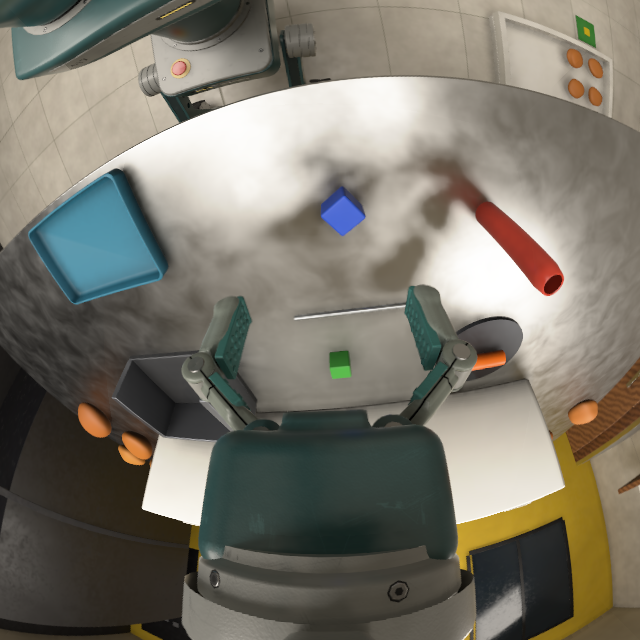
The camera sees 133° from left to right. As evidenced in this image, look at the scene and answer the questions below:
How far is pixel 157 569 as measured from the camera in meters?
1.186

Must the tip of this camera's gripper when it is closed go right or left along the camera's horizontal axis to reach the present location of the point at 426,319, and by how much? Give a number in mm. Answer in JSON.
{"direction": "right", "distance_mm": 37}

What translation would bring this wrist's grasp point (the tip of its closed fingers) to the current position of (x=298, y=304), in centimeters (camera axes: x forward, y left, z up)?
(17.0, 2.5, 0.8)

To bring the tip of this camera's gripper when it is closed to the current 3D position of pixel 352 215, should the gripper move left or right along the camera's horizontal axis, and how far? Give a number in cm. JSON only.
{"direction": "right", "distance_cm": 2.1}

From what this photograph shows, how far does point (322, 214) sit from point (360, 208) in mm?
30

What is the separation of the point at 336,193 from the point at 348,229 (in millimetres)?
30

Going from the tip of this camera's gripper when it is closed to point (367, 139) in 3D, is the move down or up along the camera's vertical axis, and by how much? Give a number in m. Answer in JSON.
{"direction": "up", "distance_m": 0.126}

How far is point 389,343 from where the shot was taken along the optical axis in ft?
1.095

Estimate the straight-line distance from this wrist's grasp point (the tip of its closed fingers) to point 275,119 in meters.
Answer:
0.148

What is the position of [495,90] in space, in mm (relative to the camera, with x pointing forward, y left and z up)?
(128, -135, 176)

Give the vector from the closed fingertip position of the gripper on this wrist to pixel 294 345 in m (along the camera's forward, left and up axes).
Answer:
(0.218, 0.034, -0.039)

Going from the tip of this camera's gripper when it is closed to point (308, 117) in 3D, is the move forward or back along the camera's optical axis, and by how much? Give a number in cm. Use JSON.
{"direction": "forward", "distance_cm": 4.1}

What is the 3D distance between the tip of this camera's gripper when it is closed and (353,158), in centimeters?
13.3

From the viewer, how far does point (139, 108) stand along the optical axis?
68.8cm

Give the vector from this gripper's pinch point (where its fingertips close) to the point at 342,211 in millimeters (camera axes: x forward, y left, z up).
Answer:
(70, -14, 71)

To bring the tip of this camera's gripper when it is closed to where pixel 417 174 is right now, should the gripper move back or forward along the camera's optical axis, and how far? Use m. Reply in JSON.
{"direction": "forward", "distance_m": 0.069}

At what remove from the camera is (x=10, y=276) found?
242 millimetres

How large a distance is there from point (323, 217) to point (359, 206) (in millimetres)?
30

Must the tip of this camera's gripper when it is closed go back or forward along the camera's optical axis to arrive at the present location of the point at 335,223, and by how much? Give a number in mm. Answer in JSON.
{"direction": "forward", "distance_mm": 77}

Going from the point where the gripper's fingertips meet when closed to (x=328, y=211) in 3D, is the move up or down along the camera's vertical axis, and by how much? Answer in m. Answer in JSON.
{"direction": "up", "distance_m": 0.071}
